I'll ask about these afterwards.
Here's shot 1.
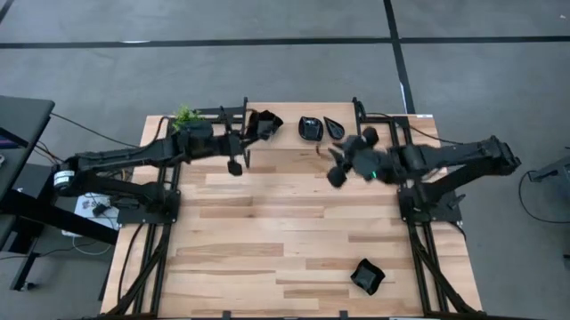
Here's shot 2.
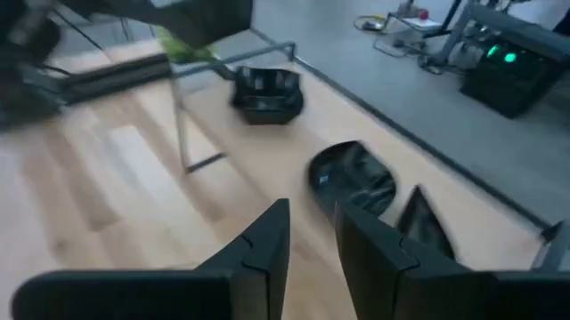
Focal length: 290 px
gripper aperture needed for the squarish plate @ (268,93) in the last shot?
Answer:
approximately 8.5 centimetres
